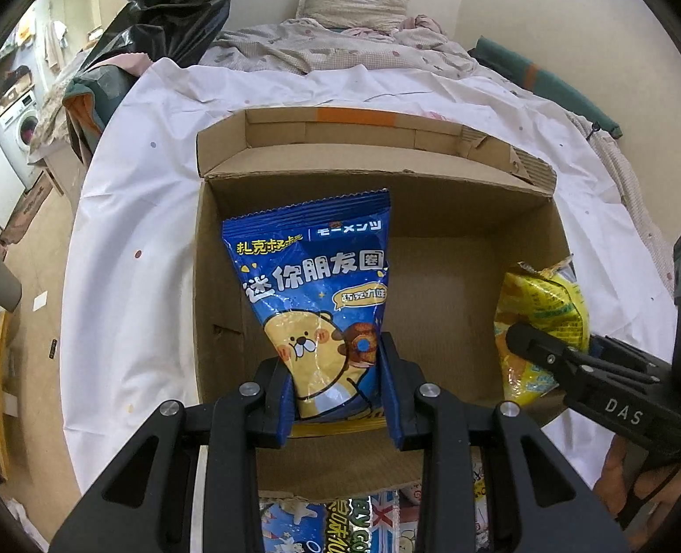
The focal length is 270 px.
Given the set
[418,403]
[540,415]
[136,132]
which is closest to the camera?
[418,403]

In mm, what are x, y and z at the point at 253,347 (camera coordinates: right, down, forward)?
(-72, 59, 211)

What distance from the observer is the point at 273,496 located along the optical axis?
104 millimetres

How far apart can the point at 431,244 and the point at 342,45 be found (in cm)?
77.8

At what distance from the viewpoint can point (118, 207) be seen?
0.776 feet

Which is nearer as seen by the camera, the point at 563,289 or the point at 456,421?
the point at 456,421

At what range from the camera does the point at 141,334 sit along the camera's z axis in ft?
0.694

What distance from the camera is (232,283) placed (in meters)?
0.190

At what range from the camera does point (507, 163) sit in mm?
237

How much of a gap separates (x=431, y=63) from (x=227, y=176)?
2.927 ft

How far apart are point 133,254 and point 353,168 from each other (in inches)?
10.43

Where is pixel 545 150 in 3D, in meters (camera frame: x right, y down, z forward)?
(0.524, -0.317, 0.487)

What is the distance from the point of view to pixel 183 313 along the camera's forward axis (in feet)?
0.760

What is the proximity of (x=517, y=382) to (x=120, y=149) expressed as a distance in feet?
1.602

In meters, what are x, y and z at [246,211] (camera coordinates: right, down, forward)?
(-0.063, -0.043, 0.171)

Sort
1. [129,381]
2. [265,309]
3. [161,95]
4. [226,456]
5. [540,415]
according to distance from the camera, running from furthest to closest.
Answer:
[161,95], [129,381], [540,415], [265,309], [226,456]

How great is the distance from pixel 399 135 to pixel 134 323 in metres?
0.374

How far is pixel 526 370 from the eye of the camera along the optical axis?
128mm

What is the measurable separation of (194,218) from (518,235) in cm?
36.2

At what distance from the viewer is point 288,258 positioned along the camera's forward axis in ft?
0.344

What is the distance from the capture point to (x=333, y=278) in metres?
0.107

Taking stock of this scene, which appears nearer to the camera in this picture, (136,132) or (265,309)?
(265,309)

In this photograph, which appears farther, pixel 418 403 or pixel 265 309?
pixel 265 309
